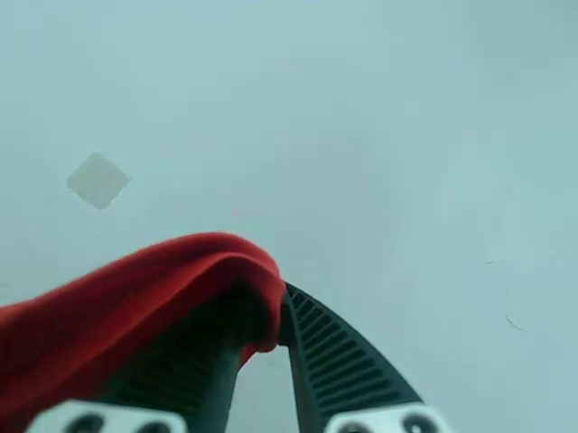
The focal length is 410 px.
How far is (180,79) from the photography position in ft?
1.327

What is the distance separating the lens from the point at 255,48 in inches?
16.17

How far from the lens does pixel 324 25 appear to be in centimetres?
41.8

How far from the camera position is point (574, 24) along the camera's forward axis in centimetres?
43.9

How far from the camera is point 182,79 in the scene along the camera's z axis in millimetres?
405

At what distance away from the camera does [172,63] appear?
40.4 cm

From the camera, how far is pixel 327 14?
418mm
